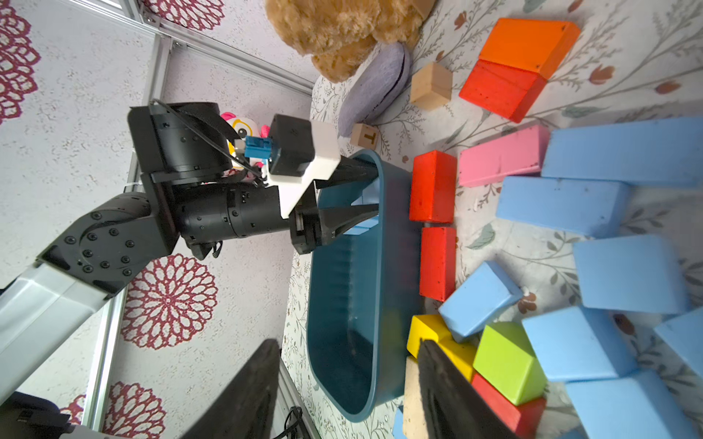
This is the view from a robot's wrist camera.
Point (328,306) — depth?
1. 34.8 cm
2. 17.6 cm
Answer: 1
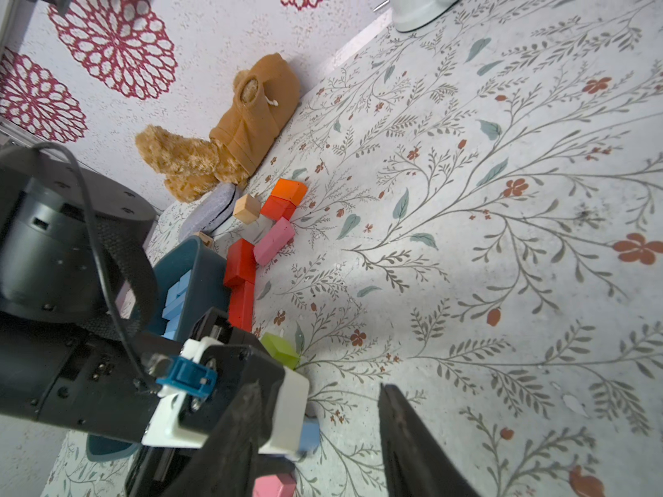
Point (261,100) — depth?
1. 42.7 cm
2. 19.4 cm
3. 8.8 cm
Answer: 1
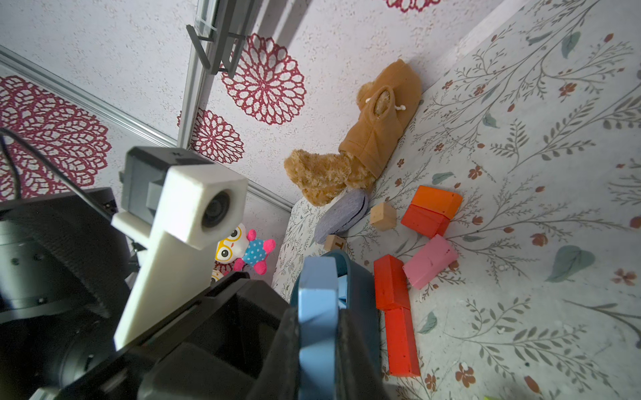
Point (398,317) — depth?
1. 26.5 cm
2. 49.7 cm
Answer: 1
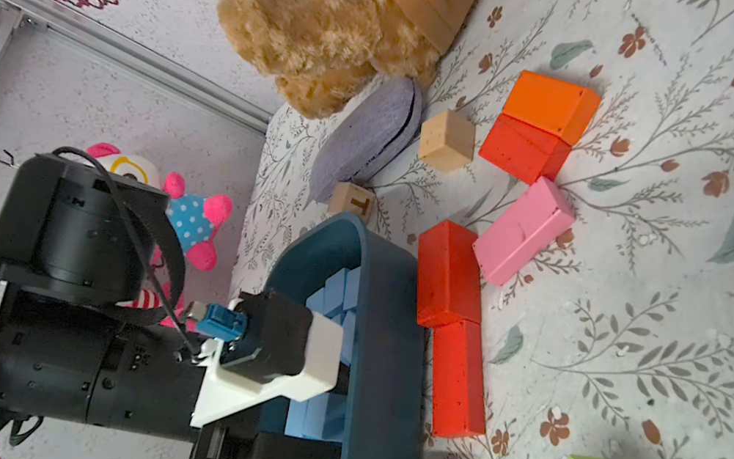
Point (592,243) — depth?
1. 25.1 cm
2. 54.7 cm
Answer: 1
